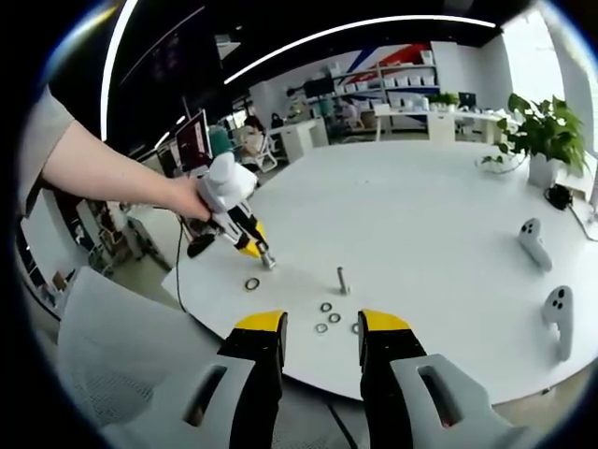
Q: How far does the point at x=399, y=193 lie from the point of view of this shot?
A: ~0.53 m
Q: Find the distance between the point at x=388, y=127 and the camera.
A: ~4.25 m
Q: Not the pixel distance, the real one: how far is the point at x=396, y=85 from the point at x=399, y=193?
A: ~5.41 m
